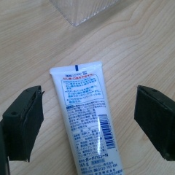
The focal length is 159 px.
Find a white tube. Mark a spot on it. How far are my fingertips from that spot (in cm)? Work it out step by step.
Where the fingertips would meet: at (85, 98), depth ≈ 11.4 cm
White tube: at (85, 120), depth ≈ 14.9 cm
Ahead = object depth - fingertip depth = 14.9 - 11.4 = 3.5 cm
Right of the fingertips ≈ 0.3 cm
Down from the fingertips ≈ 2.4 cm
Total distance = sqrt(ahead^2 + right^2 + down^2) = sqrt(3.5^2 + 0.3^2 + 2.4^2) = 4.3 cm
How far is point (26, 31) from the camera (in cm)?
20.3
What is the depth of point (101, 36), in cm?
20.9
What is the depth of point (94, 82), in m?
0.173
